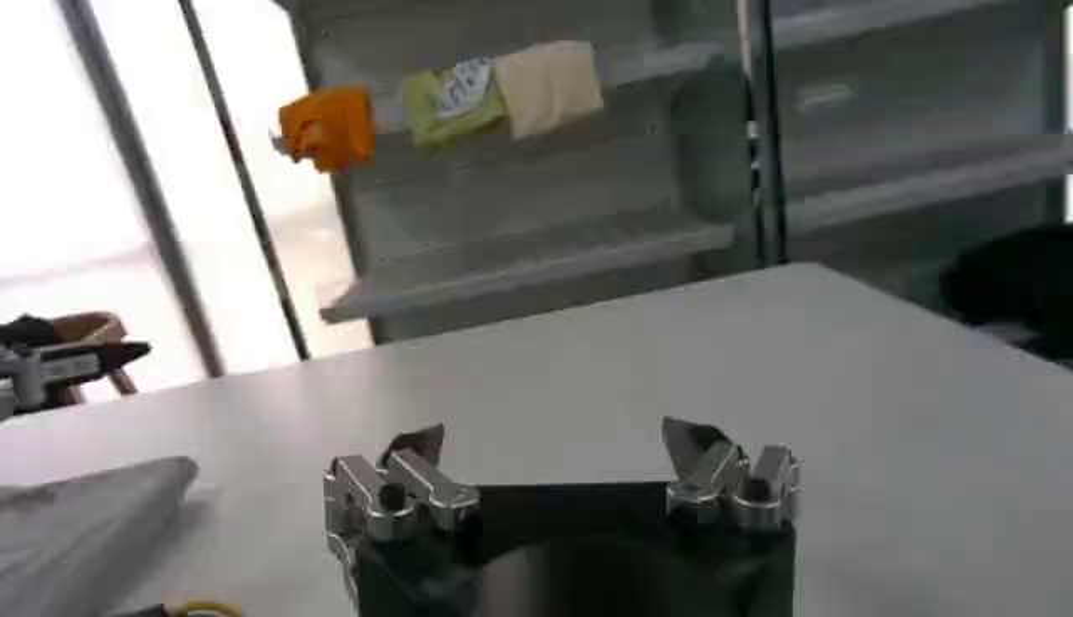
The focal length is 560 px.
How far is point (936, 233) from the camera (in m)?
1.52
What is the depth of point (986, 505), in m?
0.24
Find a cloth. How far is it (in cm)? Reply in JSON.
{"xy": [545, 76], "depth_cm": 108.0}
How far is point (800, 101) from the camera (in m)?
1.45
